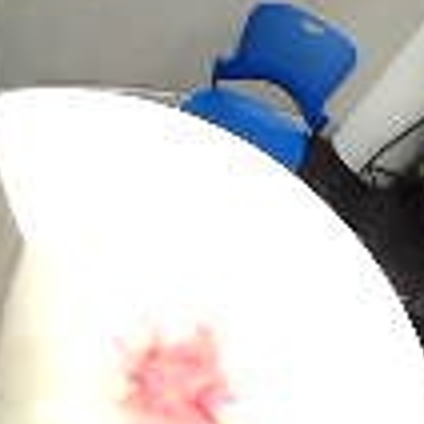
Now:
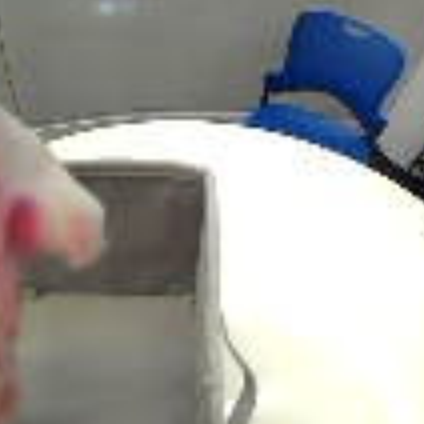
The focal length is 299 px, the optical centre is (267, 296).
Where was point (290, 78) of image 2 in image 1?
[241, 66]
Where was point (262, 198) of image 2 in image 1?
[121, 161]
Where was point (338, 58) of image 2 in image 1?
[288, 51]
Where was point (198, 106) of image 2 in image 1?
[156, 85]
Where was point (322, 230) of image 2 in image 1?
[170, 195]
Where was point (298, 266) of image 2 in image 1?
[130, 224]
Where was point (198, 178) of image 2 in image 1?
out of view
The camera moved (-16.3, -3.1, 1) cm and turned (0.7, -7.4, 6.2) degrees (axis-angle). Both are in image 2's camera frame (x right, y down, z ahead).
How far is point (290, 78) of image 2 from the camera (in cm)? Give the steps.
Same point in image 1: (241, 66)
Lens distortion: too large to triangulate
Depth by eye ≈ 100.1 cm
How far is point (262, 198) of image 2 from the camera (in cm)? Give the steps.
Same point in image 1: (121, 161)
Lens distortion: too large to triangulate
Depth by eye ≈ 38.1 cm
